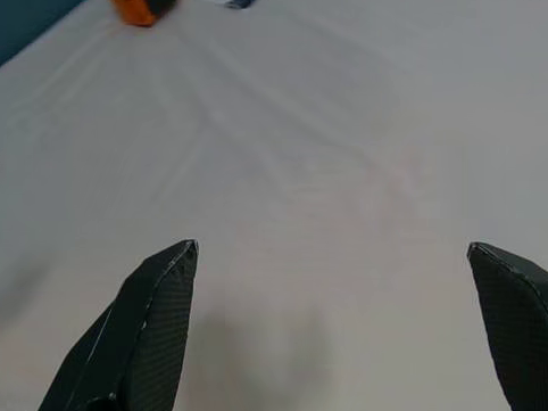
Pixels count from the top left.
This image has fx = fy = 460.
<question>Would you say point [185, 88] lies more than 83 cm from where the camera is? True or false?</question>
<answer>false</answer>
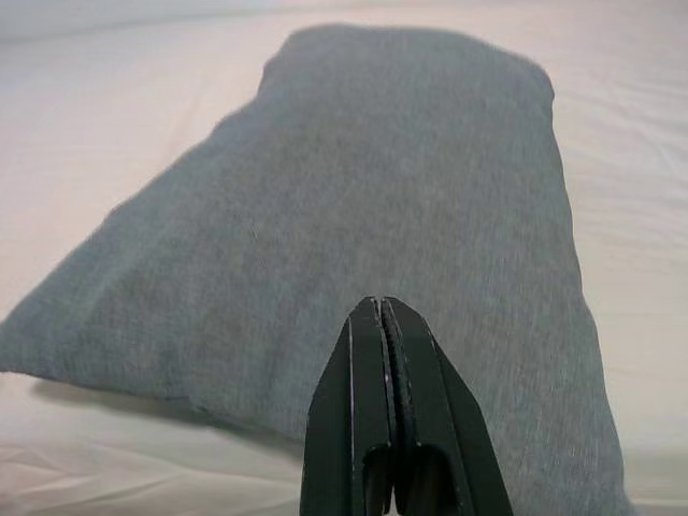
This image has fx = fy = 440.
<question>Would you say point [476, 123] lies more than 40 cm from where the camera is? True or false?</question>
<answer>false</answer>
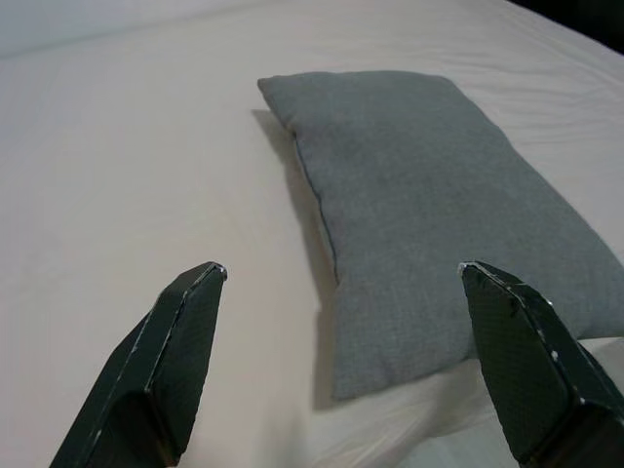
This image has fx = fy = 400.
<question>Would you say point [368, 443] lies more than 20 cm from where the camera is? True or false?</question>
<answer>true</answer>
